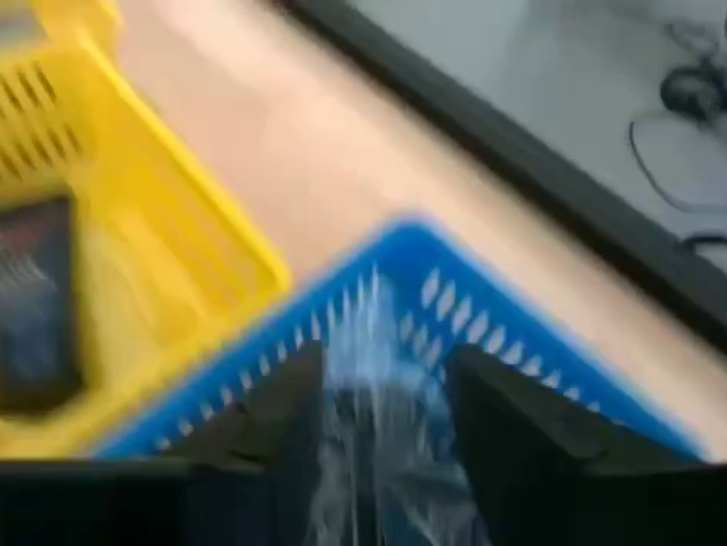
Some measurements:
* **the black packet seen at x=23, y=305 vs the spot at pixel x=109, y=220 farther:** The spot at pixel x=109, y=220
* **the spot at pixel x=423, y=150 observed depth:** 32 cm
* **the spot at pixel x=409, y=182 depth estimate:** 30 cm
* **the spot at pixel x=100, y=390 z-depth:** 19 cm
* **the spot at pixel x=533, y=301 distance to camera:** 26 cm
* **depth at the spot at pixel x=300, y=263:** 25 cm
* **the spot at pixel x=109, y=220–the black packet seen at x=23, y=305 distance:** 6 cm
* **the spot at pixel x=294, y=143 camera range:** 31 cm
